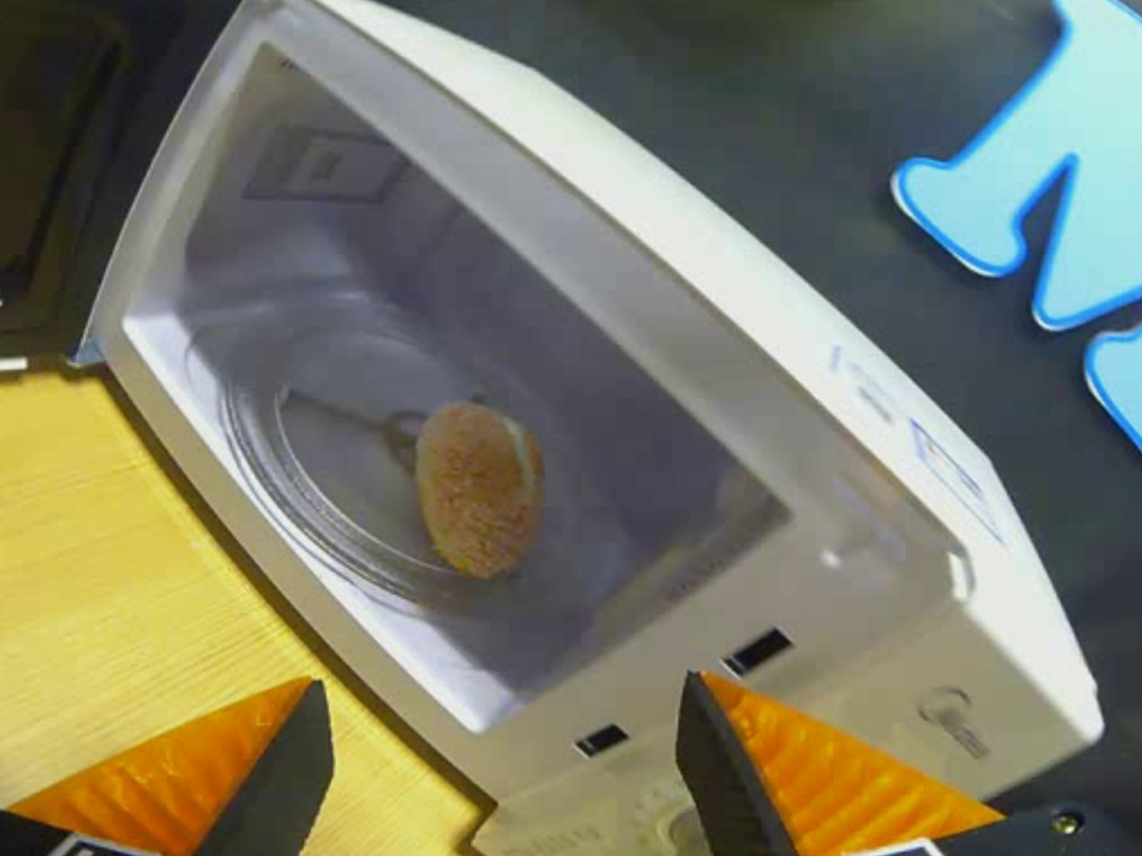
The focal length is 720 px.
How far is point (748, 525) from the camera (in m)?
0.203
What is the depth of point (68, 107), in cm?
22.0
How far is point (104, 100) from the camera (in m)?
0.228
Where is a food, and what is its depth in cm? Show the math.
Position in the image: (483, 485)
Endpoints: (417, 489), (543, 489)
Size in pixels = 543 - 417 = 126 px
Real size ~ 6.3 cm
Distance = focal length * real size / size in pixels = 720 * 6.3 / 126 = 36.0 cm
